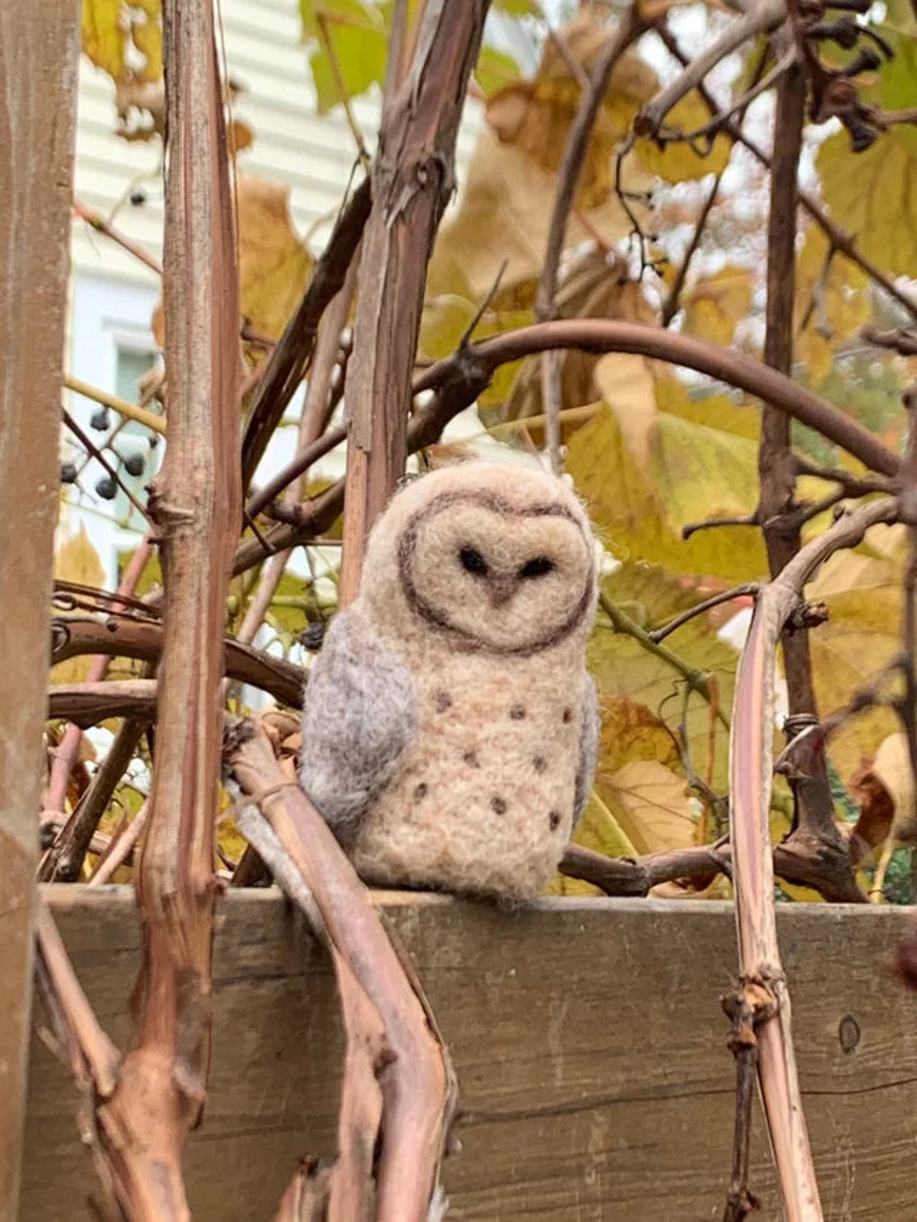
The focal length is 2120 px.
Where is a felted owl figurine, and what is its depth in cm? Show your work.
Pixel: (460, 686)
Edge pixels: (430, 884), (495, 467)
Span in pixels = √((495 - 430)² + (884 - 467)²) = 422 px
Real span ≈ 8.9 cm
Depth = focal length · real span / span in pixels = 2120 · 8.9 / 422 = 44.7 cm
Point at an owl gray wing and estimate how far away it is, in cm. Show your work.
Pixel: (354, 721)
Edge pixels: (343, 838), (357, 606)
Span in pixels = √((357 - 343)² + (838 - 606)²) = 232 px
Real span ≈ 4.9 cm
Depth = focal length · real span / span in pixels = 2120 · 4.9 / 232 = 44.8 cm
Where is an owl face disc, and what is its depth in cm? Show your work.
Pixel: (496, 570)
Edge pixels: (399, 546), (592, 595)
Span in pixels = √((592 - 399)² + (595 - 546)²) = 199 px
Real span ≈ 4.2 cm
Depth = focal length · real span / span in pixels = 2120 · 4.2 / 199 = 44.7 cm
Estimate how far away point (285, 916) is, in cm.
42.1
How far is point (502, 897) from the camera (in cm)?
45.1
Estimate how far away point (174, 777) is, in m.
0.382
